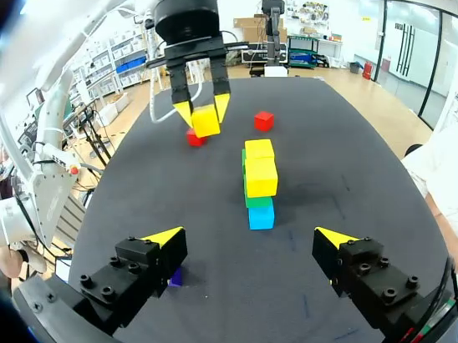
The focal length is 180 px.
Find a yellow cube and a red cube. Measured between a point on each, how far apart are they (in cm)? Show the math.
Yellow cube: at (261, 169), depth: about 17.5 cm
Red cube: at (264, 120), depth: about 35.4 cm
Gap across the image: about 10.1 cm
Depth gap = 35.4 - 17.5 = 17.9 cm
Straight-line distance = sqrt(gap across the image^2 + depth gap^2) = sqrt(10.1^2 + 17.9^2) = 20.6 cm
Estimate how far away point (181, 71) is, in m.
0.18
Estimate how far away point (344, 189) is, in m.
0.26
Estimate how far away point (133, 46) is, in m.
2.55
